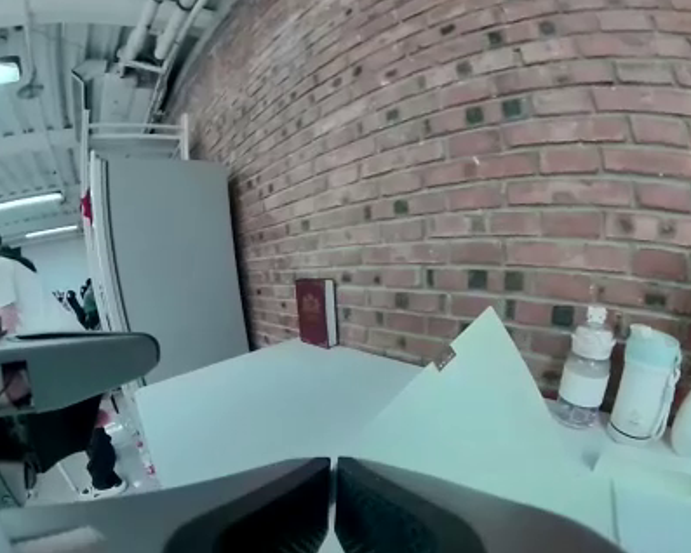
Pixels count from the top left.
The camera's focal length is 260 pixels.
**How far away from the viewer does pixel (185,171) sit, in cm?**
Close to 95.8 cm.

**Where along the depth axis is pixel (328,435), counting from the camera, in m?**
I'd say 0.386 m.

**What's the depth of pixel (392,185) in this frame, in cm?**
Roughly 65.2 cm from the viewpoint.

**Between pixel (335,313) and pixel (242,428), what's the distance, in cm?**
I get 46.9 cm.

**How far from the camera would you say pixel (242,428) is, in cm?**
Approximately 40.5 cm.

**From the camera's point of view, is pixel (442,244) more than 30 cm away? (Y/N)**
Y.

